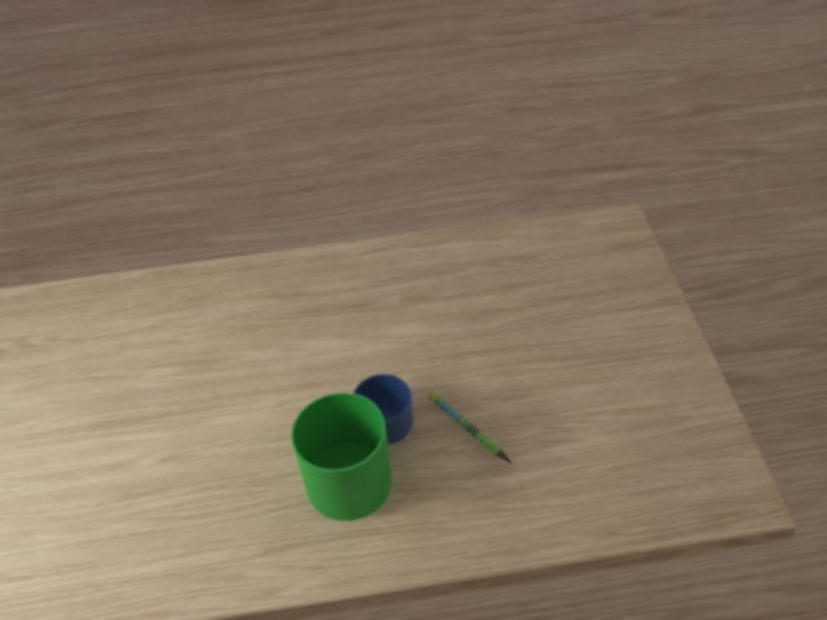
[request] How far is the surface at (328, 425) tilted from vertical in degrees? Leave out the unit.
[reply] 0
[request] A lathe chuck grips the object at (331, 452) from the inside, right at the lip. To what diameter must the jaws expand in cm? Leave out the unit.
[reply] 8.8
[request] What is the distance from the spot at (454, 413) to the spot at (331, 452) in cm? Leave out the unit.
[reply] 14.1
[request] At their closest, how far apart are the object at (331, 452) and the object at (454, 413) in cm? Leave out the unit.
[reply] 8.7
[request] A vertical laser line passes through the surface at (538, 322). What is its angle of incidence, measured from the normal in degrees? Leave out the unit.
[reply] 0
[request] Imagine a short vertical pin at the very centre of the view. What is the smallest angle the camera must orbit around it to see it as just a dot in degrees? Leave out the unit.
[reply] 42
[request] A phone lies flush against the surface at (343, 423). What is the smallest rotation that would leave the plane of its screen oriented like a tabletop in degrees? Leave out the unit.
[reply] 90
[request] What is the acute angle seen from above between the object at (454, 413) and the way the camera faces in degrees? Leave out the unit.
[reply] 38
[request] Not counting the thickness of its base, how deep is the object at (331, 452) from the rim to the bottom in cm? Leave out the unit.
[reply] 8.7
